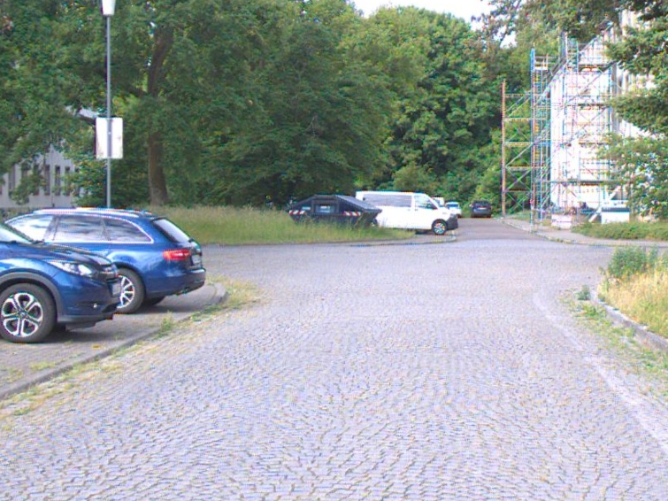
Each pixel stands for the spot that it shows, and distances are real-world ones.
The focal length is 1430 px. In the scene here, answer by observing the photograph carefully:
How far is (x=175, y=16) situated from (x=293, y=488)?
62.3 metres

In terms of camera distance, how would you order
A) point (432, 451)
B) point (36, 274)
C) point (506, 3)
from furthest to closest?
point (506, 3), point (36, 274), point (432, 451)

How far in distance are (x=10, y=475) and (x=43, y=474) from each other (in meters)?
0.23

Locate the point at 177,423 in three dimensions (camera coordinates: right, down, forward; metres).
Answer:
(-1.08, 1.14, 10.08)

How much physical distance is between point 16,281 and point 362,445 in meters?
8.40

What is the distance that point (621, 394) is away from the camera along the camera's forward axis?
39.0 feet

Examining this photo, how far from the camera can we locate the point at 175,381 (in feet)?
42.3

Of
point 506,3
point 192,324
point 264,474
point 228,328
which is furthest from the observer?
point 506,3

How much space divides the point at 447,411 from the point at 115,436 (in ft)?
8.06

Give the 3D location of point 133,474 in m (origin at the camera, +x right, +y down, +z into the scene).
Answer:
(-1.12, 1.20, 8.24)

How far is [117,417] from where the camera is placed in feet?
35.3

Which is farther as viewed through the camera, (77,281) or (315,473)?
(77,281)

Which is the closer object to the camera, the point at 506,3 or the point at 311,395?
the point at 311,395

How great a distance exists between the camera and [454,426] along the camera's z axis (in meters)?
9.89

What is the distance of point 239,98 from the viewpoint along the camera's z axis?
70.9 metres

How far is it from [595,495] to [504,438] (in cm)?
180

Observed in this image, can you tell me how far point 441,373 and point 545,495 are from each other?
5309 mm

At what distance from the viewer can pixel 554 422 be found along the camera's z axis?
10.4 metres

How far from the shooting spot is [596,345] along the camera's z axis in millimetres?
16038

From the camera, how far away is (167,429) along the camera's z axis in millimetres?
9835

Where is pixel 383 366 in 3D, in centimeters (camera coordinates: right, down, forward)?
(48, 105, 1362)

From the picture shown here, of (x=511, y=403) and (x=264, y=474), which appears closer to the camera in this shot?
(x=264, y=474)

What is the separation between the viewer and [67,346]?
16598mm
